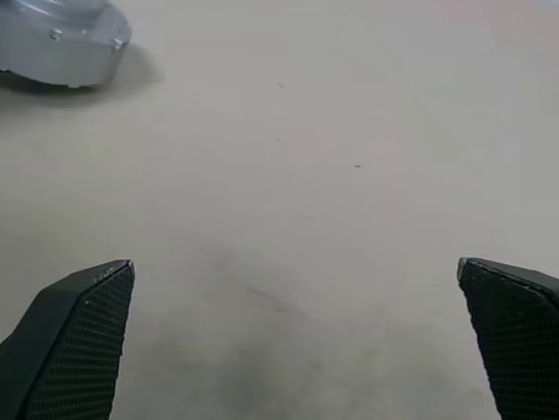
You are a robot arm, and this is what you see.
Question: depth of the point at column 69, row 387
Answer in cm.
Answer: 6.7

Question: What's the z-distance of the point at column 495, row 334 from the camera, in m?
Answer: 0.093

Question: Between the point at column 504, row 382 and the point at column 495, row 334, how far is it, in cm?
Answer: 0.9

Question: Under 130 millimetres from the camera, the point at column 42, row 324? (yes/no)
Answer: Yes.

